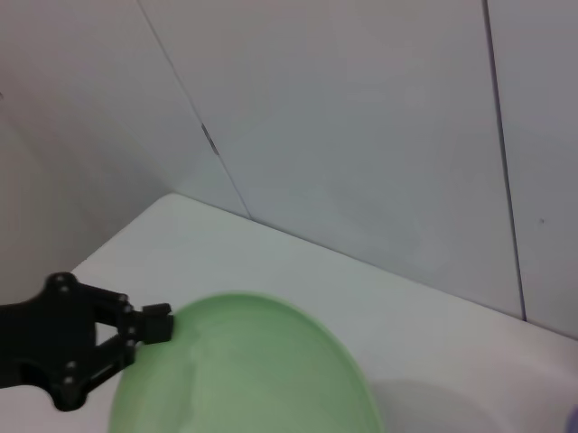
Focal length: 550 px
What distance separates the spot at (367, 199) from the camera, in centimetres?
54.1 centimetres
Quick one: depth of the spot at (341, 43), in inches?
16.2 inches
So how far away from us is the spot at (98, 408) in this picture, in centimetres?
61.6 centimetres
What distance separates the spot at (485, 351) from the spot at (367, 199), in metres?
0.178 metres
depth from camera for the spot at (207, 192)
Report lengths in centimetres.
79.7 centimetres
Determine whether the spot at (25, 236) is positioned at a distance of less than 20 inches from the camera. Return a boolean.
false
